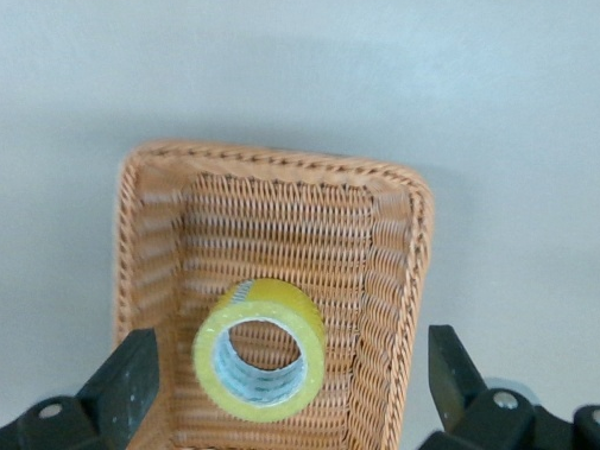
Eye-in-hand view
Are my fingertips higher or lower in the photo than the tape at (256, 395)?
Higher

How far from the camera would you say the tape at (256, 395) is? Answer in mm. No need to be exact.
402 millimetres

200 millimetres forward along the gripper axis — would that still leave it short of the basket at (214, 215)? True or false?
True

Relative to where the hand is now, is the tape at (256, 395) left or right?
Left

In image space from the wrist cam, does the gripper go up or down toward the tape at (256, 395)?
Down

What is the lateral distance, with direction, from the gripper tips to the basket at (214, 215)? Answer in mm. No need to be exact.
Left by 85 millimetres

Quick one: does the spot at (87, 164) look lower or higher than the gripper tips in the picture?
Higher

